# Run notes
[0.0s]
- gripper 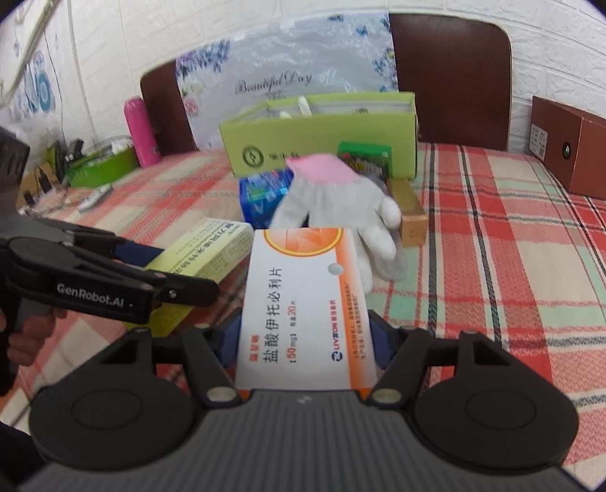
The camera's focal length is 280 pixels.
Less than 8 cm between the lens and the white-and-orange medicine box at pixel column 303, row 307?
nope
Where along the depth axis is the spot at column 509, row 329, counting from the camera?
Looks like 15.4 cm.
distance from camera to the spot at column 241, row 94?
51.8 cm, roughly.
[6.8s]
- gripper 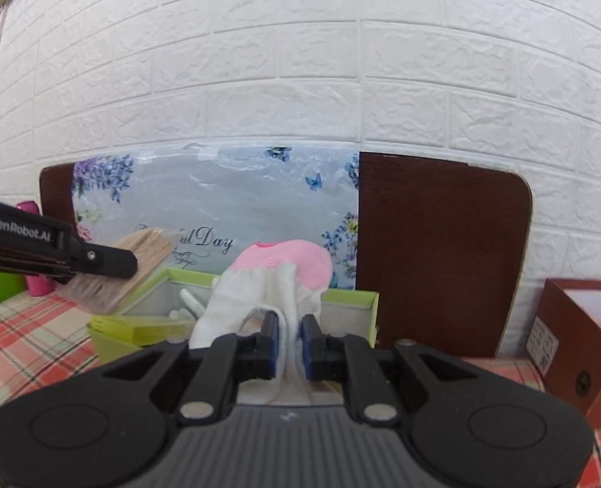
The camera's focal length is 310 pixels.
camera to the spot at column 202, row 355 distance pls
The depth is 8.3 cm.
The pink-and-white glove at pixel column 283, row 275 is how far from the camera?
Somewhere near 16.2 cm.
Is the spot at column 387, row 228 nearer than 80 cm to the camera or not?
yep
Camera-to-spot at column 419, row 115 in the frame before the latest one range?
I'd say 42.7 cm.
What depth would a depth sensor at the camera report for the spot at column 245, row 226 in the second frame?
Somewhere near 37.9 cm.
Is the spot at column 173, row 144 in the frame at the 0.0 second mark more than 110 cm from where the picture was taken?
nope
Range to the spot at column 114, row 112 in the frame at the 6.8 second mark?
41.0 cm from the camera.
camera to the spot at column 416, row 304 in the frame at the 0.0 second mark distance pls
Maybe 19.2 cm.
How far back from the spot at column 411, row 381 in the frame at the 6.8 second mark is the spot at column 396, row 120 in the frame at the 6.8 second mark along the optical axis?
25.3 cm behind.
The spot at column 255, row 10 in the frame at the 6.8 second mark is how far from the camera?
Close to 31.9 cm.
